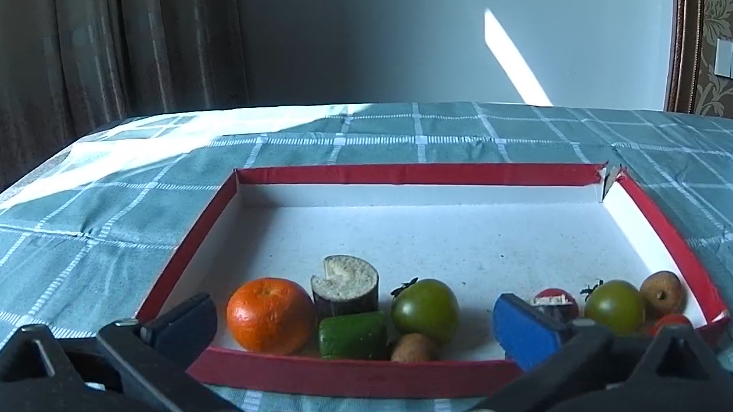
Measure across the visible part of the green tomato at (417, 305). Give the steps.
Real size ≈ 3.3 cm
Edges: (394, 298), (458, 318)
Size in pixels = √((458 − 394)² + (318 − 298)²) = 67 px
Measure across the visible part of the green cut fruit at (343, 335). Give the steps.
Real size ≈ 3.0 cm
Edges: (319, 337), (386, 334)
Size in pixels = √((386 − 319)² + (337 − 334)²) = 67 px
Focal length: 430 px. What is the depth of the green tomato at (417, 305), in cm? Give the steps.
Distance = focal length × real size / size in pixels = 430 × 3.3 / 67 = 21.2 cm
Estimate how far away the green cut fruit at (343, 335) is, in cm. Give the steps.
Distance = focal length × real size / size in pixels = 430 × 3.0 / 67 = 19.3 cm
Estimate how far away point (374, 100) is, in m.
1.206
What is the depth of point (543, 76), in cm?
101.1
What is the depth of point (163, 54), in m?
0.927
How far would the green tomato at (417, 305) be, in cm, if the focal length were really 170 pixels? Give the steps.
Distance = focal length × real size / size in pixels = 170 × 3.3 / 67 = 8.4 cm
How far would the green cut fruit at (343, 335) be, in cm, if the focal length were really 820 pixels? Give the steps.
Distance = focal length × real size / size in pixels = 820 × 3.0 / 67 = 36.7 cm
